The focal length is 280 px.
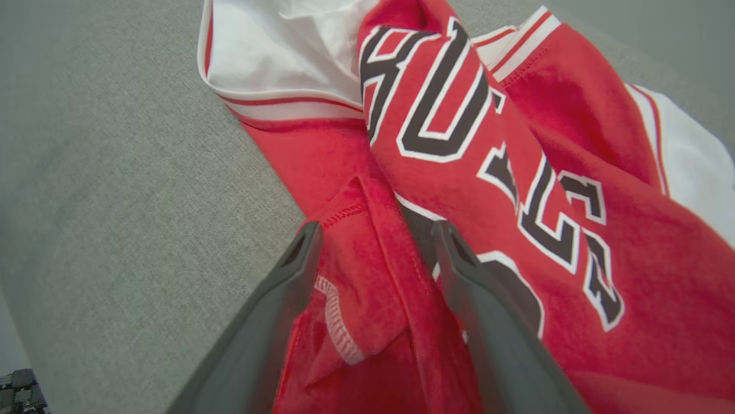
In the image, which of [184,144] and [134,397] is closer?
[134,397]

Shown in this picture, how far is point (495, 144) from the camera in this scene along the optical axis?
100 mm

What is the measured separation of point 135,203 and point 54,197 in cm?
6.1

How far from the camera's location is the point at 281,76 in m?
0.140

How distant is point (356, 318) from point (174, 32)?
24.1 centimetres

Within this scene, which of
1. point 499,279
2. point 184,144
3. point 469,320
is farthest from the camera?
point 184,144

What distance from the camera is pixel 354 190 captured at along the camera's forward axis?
0.421 feet

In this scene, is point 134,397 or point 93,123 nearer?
point 134,397

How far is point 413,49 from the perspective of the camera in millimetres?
104

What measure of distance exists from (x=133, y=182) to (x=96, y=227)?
0.102ft

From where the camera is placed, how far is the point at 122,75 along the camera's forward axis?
7.42 inches

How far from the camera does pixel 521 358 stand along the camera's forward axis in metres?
0.060

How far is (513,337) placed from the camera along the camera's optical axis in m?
0.064

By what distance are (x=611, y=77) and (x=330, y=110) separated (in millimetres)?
140

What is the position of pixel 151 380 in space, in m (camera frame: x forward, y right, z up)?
(0.126, -0.100, -0.080)

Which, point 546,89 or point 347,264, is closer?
point 347,264

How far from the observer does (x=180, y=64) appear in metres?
0.189

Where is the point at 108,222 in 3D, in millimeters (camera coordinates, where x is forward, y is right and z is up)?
(152, -143, -9)

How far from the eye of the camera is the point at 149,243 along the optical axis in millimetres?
146

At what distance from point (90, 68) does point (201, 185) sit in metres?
0.146

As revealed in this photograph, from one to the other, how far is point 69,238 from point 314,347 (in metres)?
0.157

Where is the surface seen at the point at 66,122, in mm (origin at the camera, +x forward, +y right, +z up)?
(179, -201, 57)

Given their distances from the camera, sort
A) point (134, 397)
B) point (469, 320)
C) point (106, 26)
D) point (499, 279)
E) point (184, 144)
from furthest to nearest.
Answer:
point (106, 26), point (184, 144), point (134, 397), point (499, 279), point (469, 320)
